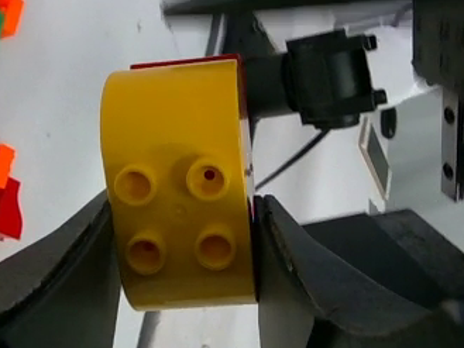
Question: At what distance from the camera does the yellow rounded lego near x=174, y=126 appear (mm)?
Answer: About 124mm.

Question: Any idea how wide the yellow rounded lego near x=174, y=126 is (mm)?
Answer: About 32mm.

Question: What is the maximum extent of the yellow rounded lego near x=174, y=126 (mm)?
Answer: About 57mm.

